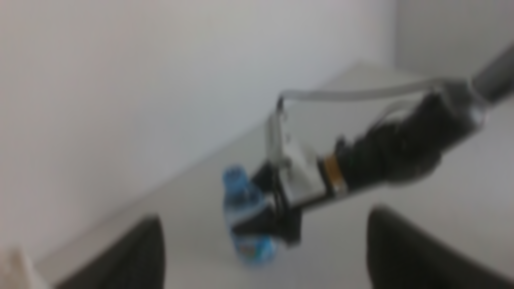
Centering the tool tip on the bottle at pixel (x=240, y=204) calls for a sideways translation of 2.5 cm to the left.
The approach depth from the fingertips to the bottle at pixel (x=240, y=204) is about 30.1 cm.
